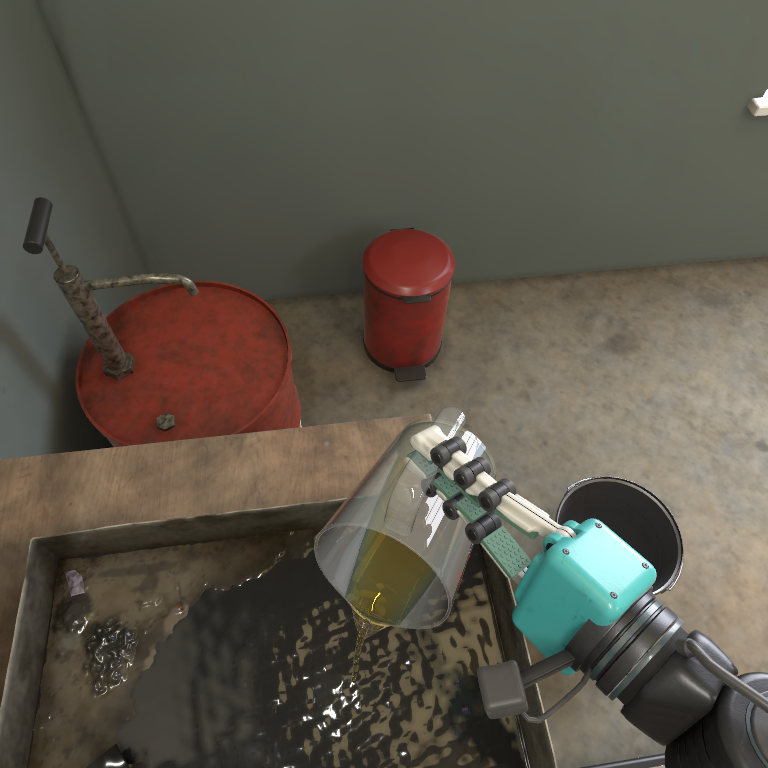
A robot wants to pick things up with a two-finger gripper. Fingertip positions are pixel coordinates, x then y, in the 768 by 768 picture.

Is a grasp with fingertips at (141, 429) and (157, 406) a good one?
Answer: No

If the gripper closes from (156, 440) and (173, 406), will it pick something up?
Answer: Yes

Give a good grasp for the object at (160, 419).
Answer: [[151, 431], [181, 416]]

